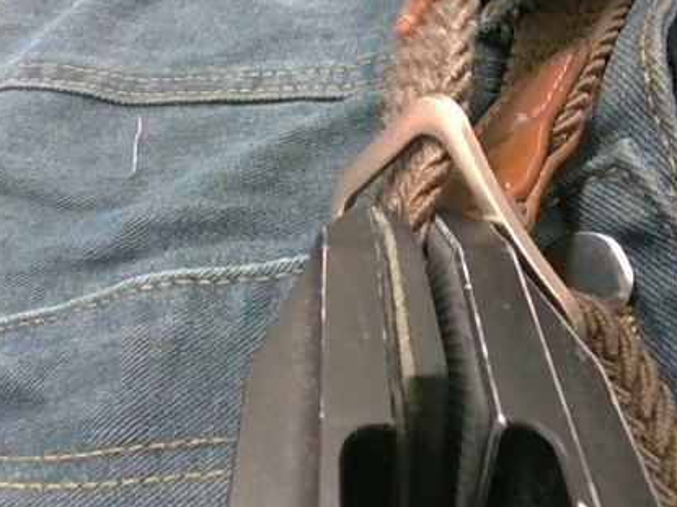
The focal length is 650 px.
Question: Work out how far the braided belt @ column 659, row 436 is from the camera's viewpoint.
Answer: 8cm.

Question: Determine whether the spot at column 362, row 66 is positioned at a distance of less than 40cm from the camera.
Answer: Yes.

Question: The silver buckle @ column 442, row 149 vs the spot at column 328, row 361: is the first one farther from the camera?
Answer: Yes.

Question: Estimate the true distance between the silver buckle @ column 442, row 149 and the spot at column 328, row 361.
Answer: 4cm.

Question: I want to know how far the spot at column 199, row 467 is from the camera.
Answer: 12cm.

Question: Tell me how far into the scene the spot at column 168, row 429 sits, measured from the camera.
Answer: 13cm.

